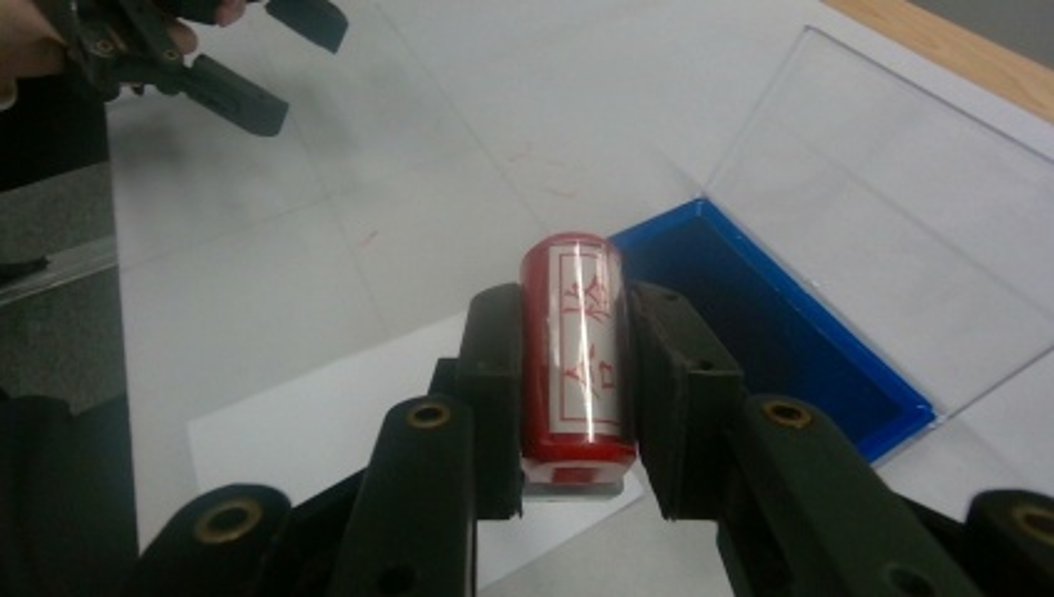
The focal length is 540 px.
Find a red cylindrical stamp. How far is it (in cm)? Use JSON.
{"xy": [580, 453], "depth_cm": 8.2}
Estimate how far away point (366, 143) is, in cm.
31.9
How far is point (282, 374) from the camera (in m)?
0.229
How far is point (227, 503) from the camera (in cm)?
5.9
